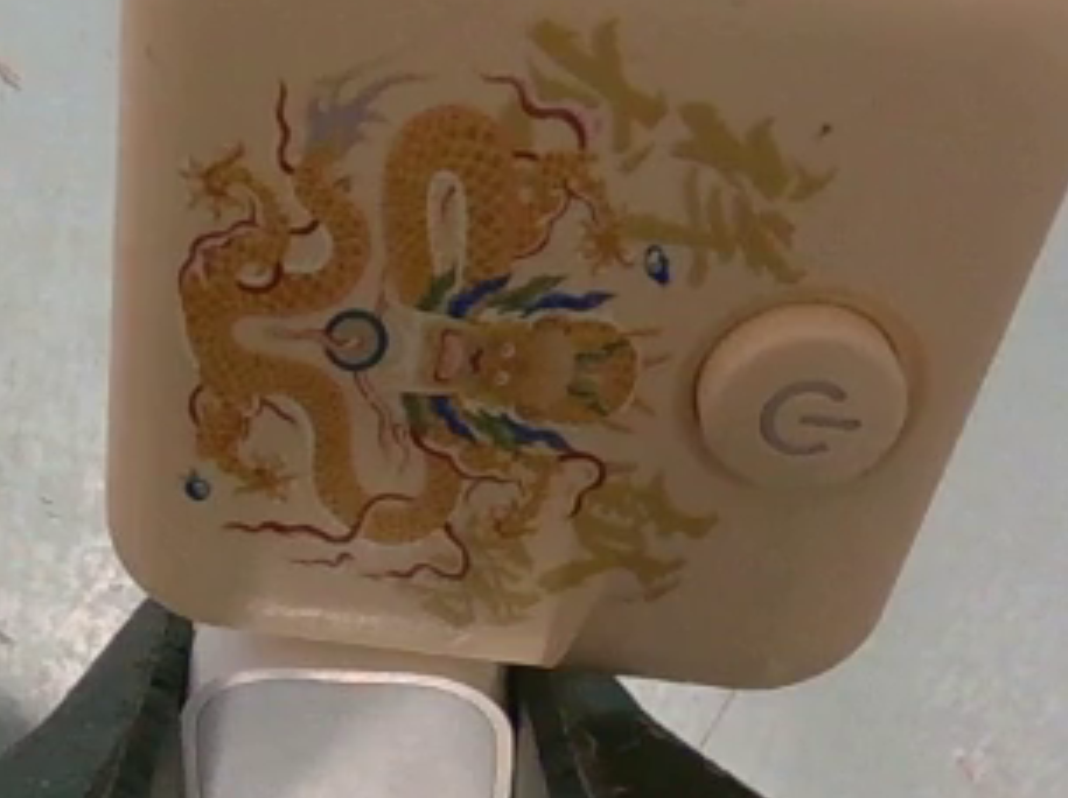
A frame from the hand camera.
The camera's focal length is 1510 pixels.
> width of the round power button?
12 mm
